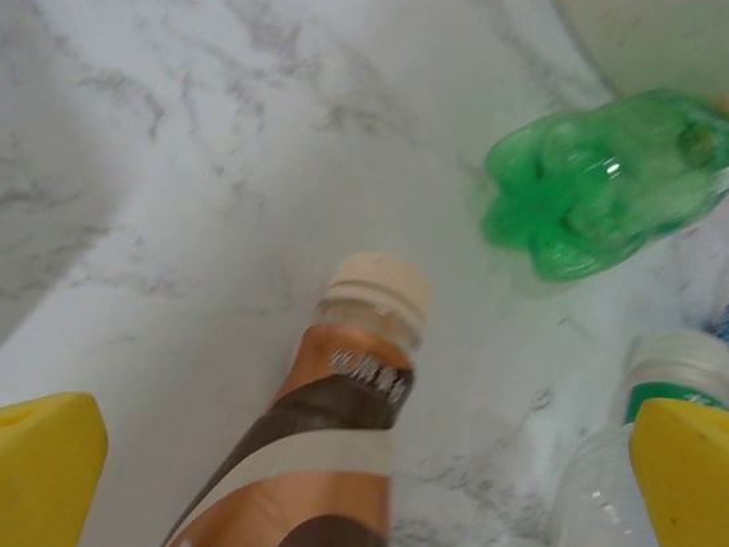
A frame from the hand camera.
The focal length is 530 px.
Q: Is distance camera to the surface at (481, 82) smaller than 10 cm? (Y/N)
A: N
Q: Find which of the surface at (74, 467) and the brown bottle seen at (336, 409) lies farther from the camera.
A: the brown bottle seen at (336, 409)
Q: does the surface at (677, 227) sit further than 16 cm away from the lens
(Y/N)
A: Y
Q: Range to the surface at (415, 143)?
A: 20.6 cm from the camera.
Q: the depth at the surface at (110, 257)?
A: Around 14.5 cm.
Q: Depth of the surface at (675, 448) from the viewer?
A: It's roughly 8.4 cm from the lens.
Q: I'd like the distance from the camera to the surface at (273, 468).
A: Approximately 11.7 cm.
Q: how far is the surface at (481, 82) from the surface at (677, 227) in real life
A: About 10.1 cm, straight-line.
